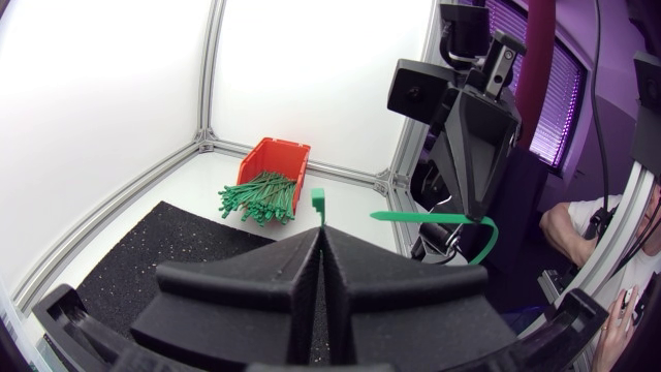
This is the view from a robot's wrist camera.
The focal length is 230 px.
Straight-line distance, the spot at pixel (336, 178) to the red box at (277, 158): 21.7 cm.
The red box at (277, 158) is at a depth of 69.6 cm.
Judging by eye, the spot at pixel (207, 62) is 67.6 cm from the camera.
With the spot at pixel (153, 268) set to zero depth, the spot at pixel (306, 73) sits at 38.2 cm.
